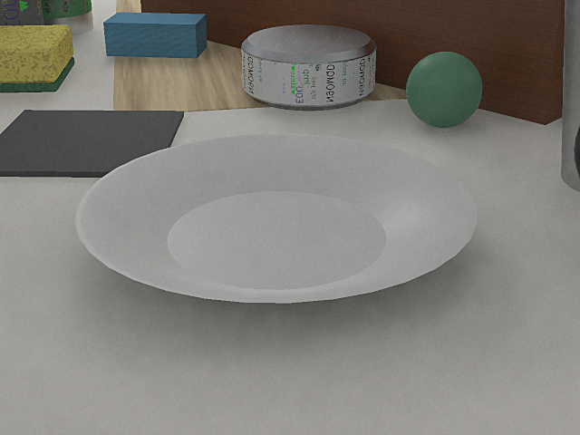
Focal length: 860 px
**What's the range from the camera to the block at (155, 34)?
Options: 62.9cm | 90.6cm**
62.9cm

**ok so the can at (308, 67) and the plate at (275, 217), which one is further away from the camera in this shot
Options: the can | the plate**
the can

**From where this photo was taken, how far away is the tile at (82, 140)?
Options: 47.0cm | 71.8cm**
47.0cm

**If I'm looking through this camera, how far away is the spot at pixel (524, 12)?
Options: 48.4cm | 23.6cm**
48.4cm

**How far does the spot at pixel (113, 140) lie from the point of view of this shot?
Options: 458.0cm | 214.5cm | 47.1cm | 100.5cm**
47.1cm

**In terms of depth, which comes first from the camera: the spot at pixel (476, 268) or the spot at pixel (458, 385)?
Options: the spot at pixel (458, 385) | the spot at pixel (476, 268)**
the spot at pixel (458, 385)

**Pick the nearer of the spot at pixel (515, 43) and the spot at pixel (113, 265).
Options: the spot at pixel (515, 43) | the spot at pixel (113, 265)**
the spot at pixel (113, 265)

**Q: distance between the tile at (82, 140) and the spot at pixel (113, 265)?
Options: 18.1cm | 2.2cm | 8.9cm | 4.4cm**
18.1cm

